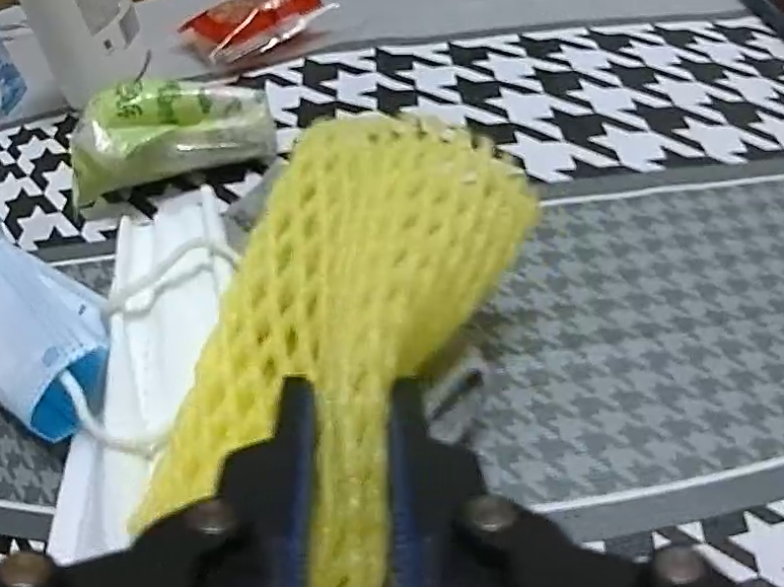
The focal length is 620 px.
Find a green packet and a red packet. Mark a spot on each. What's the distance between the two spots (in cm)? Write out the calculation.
Green packet: pixel (165, 134), depth ≈ 23.3 cm
Red packet: pixel (262, 17), depth ≈ 30.8 cm
Offset in the image plane ≈ 7.8 cm
Depth offset = 30.8 − 23.3 = 7.5 cm
Straight-line distance = √(offset in the image plane² + depth offset²) = √(7.8² + 7.5²) = 10.8 cm
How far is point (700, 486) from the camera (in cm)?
12.5
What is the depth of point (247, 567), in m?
0.072
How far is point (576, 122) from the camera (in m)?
0.235
